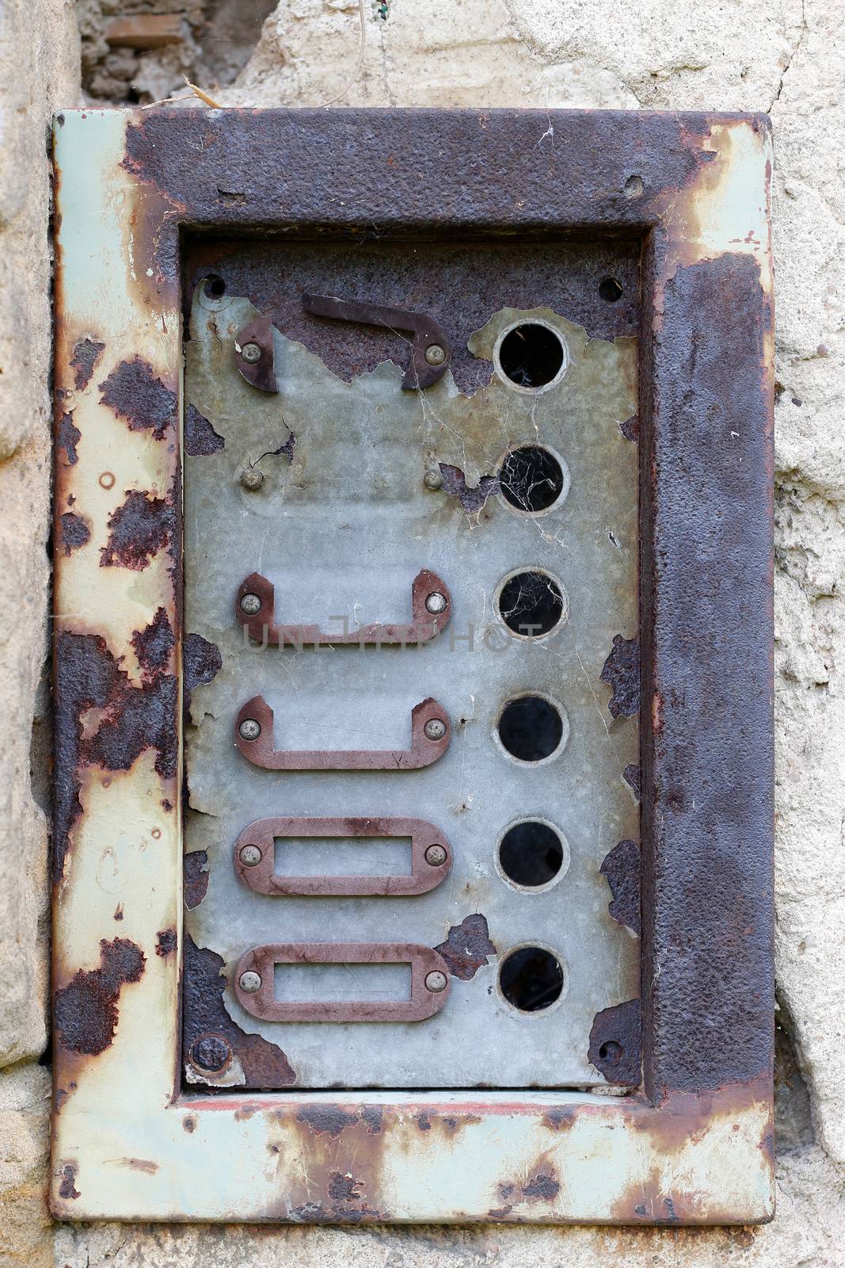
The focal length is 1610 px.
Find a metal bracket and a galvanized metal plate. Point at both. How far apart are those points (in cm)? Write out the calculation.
Metal bracket: pixel (352, 1008), depth ≈ 44.8 cm
Galvanized metal plate: pixel (369, 695), depth ≈ 45.5 cm
Gap in the image plane ≈ 8.7 cm
Depth gap = 45.5 - 44.8 = 0.7 cm
Distance = sqrt(gap in the image plane^2 + depth gap^2) = sqrt(8.7^2 + 0.7^2) = 8.7 cm
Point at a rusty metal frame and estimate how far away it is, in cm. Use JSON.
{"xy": [683, 672], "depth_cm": 43.7}
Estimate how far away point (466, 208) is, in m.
0.434
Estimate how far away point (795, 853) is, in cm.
45.1
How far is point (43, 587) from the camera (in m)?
0.432
